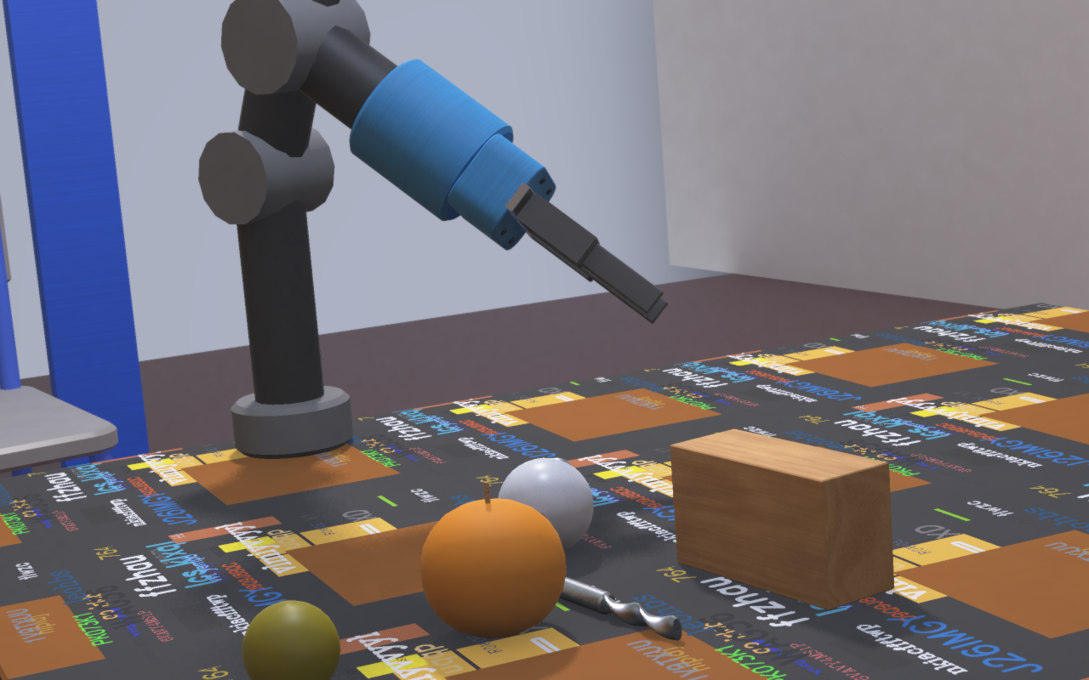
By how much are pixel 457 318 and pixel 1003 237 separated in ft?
5.534

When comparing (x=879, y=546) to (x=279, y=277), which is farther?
(x=279, y=277)

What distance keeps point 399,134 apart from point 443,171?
3.5 centimetres

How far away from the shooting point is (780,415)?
1271 millimetres

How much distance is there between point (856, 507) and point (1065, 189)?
4283 mm

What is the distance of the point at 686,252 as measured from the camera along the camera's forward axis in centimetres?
646.0

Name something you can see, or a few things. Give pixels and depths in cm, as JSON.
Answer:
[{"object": "block", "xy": [783, 517], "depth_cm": 88.1}]

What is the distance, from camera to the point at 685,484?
94.1 cm

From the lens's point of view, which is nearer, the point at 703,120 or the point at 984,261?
the point at 984,261

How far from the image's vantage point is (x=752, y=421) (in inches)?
49.61

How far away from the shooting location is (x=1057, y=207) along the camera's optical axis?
4972 mm

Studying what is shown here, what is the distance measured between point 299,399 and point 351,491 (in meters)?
0.132

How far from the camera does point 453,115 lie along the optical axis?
1095 millimetres

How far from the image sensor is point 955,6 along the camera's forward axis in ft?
16.979

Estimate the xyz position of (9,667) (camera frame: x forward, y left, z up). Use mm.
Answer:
(875, 254, -156)

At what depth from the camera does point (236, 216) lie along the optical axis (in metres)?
1.235

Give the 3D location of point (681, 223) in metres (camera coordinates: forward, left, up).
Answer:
(6.454, -0.482, 0.411)

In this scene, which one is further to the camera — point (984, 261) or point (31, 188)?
point (984, 261)
